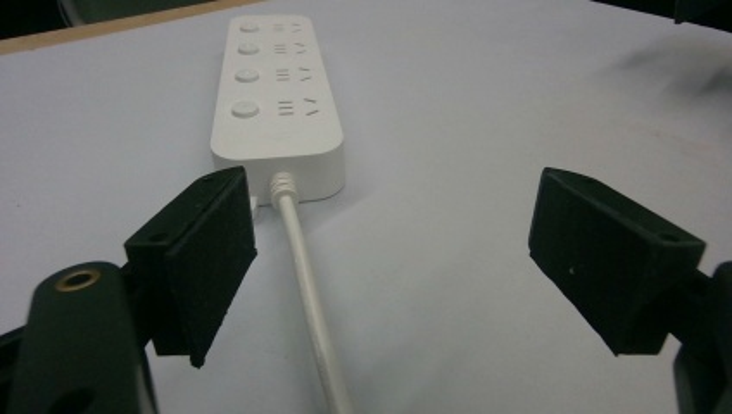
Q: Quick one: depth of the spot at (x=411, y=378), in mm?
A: 138 mm or so.
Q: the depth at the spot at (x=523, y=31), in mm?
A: The spot at (x=523, y=31) sits about 427 mm away.
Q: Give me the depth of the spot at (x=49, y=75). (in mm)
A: Around 297 mm.
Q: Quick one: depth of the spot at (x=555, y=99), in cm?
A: It's about 30.9 cm away.
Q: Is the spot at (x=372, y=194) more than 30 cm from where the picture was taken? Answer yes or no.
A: no
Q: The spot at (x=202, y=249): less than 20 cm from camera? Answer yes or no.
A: yes
